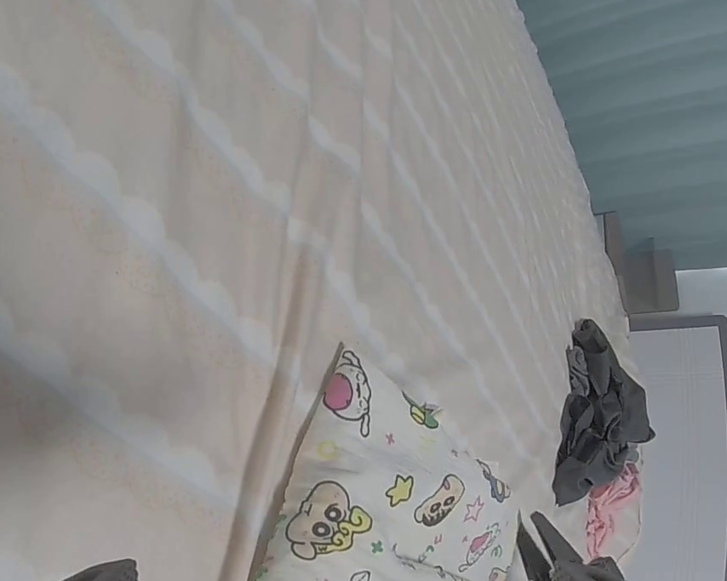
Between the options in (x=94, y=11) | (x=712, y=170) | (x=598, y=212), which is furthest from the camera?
(x=598, y=212)

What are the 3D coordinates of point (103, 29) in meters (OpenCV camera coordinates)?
(-0.127, -0.135, 0.186)

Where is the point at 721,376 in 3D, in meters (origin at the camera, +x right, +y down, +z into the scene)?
(1.401, 0.288, 1.422)

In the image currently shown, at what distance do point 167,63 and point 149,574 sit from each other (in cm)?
25.6

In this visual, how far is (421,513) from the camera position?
0.268 m

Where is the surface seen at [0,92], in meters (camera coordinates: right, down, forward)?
(-0.149, -0.089, 0.145)

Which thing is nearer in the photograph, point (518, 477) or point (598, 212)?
point (518, 477)

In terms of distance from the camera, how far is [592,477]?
0.693 meters

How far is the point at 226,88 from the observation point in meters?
0.245

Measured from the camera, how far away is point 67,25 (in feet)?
0.562

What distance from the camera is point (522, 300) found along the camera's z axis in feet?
2.078

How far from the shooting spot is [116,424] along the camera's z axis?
0.543ft

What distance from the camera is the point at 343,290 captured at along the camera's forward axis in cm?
30.0

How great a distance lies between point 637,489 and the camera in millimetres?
935

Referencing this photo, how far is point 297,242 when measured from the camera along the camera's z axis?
0.890 ft

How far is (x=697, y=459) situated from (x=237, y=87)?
1.776 meters

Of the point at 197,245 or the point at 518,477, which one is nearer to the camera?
the point at 197,245

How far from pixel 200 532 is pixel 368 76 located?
36.5 cm

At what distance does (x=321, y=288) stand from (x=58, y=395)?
6.62 inches

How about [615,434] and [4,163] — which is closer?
[4,163]

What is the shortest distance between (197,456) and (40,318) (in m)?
0.096

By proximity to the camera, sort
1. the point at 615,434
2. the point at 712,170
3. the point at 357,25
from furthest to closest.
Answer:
the point at 712,170, the point at 615,434, the point at 357,25

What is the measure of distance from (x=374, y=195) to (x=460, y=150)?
21.2 centimetres
